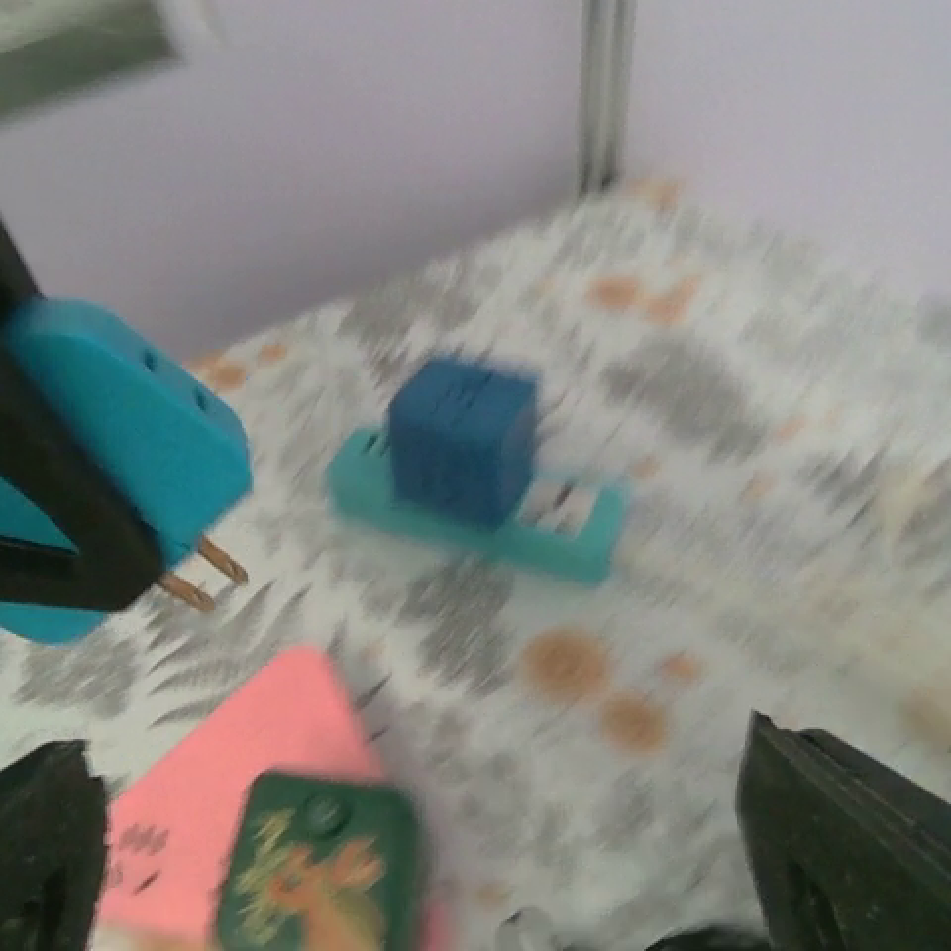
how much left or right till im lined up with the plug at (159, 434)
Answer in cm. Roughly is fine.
My estimate is 5cm left.
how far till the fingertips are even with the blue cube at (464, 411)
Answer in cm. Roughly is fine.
Approx. 31cm.
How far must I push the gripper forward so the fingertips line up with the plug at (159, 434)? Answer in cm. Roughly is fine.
Close to 7cm.
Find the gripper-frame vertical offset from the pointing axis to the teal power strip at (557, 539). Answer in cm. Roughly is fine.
It's 13cm down.
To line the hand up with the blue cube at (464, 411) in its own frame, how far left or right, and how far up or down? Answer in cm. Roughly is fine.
Go 1cm right and 7cm down.
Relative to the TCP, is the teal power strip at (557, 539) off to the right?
yes
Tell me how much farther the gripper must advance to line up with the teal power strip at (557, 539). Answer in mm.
298mm from the fingertips.
